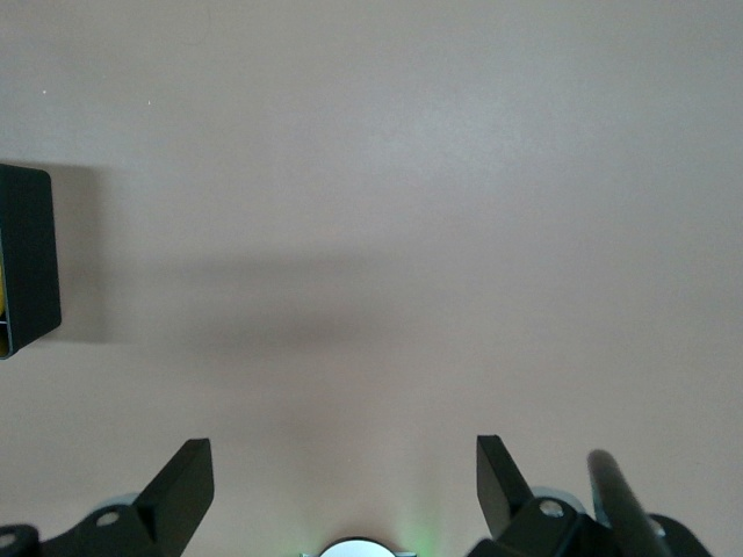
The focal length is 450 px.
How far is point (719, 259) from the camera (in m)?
0.610
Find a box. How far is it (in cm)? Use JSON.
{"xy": [23, 261], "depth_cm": 54.8}
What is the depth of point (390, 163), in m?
0.595
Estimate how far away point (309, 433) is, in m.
0.680
